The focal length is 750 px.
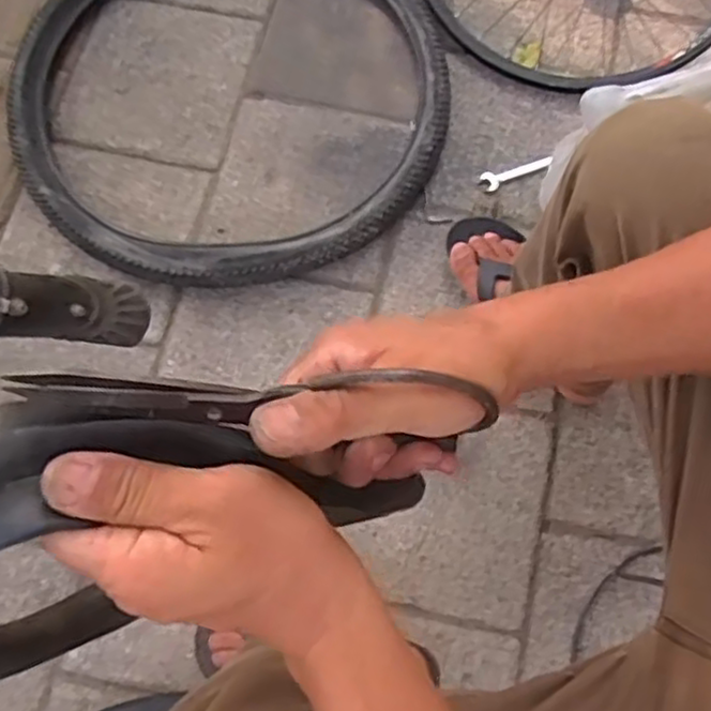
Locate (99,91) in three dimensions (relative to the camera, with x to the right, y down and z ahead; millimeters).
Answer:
(-345, -365, 1067)

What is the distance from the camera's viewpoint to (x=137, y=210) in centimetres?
102.5

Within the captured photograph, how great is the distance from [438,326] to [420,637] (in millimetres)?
605

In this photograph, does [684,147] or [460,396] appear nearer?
[460,396]

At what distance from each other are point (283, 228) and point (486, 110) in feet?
1.07

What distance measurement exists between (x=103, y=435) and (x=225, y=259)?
622 mm

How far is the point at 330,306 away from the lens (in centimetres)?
96.0

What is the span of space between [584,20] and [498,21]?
123mm

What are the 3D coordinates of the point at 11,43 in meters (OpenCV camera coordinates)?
(-0.473, -0.440, 1.098)

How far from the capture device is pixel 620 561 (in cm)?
85.7

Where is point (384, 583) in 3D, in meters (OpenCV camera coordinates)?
(0.040, 0.260, 0.883)

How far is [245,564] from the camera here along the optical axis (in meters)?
0.32

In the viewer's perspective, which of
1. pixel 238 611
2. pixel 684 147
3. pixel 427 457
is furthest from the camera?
pixel 684 147

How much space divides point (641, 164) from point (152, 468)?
1.078ft

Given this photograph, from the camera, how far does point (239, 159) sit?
1.03 meters

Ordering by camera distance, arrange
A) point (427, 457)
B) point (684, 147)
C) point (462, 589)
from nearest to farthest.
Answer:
point (427, 457), point (684, 147), point (462, 589)

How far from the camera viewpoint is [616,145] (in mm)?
452

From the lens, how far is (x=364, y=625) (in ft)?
1.10

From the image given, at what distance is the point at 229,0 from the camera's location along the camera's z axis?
109.5cm

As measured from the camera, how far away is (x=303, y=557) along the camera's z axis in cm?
33.2

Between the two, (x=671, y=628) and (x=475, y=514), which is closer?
(x=671, y=628)

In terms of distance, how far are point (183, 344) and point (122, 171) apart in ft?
0.86
